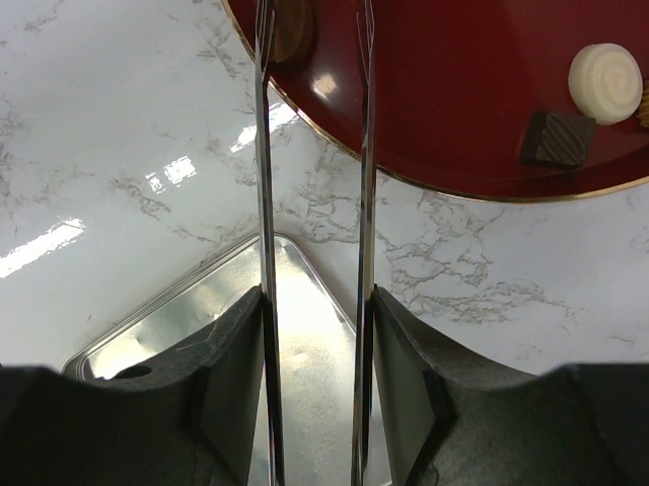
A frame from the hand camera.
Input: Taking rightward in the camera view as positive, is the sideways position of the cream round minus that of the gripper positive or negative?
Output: positive
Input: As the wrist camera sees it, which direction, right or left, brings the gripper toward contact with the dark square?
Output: right
